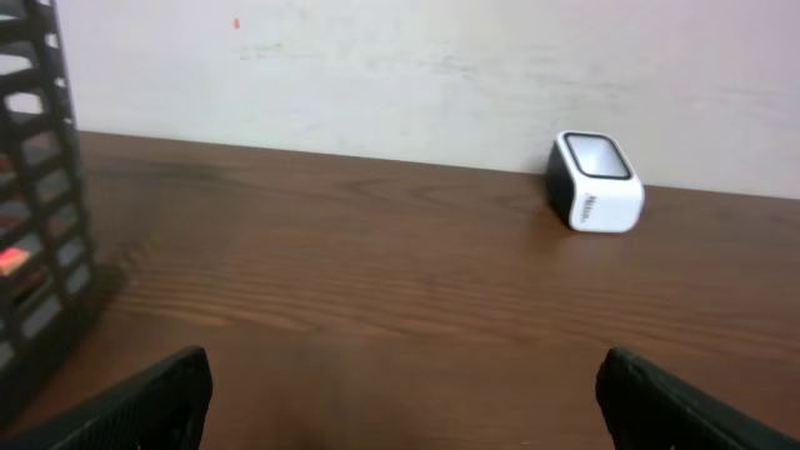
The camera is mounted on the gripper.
Is the claim 'the scanner is not on the right side of the photo' correct? no
Which direction in the picture, right or left, would the scanner travel if it were pushed directly toward the gripper? left
